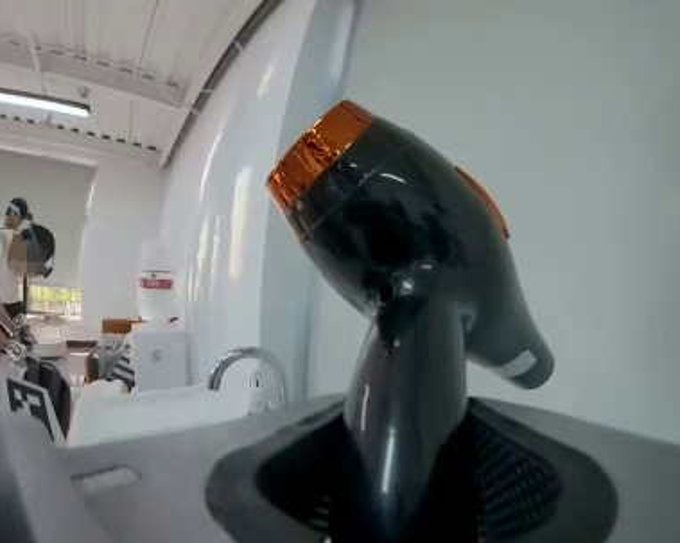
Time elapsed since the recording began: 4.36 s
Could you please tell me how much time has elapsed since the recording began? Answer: 4.36 seconds have elapsed since the recording began.
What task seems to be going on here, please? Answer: The gripper seems to be picking up or moving a hair dryer.
Estimate the distance from the camera to the spot at (209,76). I need it in centimeters. Answer: 197.7 centimetres
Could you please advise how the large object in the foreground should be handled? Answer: Grip the hair dryer firmly by its handle and keep it away from water.
Depth ordering question: the spot at (575,49) in front of the spot at (420,133) relative to the camera? Return a boolean. Answer: true
does the spot at (533,303) sit further than 93 centimetres away from the lens
Return a boolean. Answer: false
Which one is closer to the lens, the hair dryer at (397,228) or the spot at (601,162), in this image? Answer: the hair dryer at (397,228)
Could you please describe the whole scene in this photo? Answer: A glossy dark hair dryer with a shiny orange end stands out in the foreground against a pale wall. Behind it are a curved metal tap, a water dispenser with a large bottle on top, and a person at the far left. The room is bright and white, with a strip light on the ceiling.
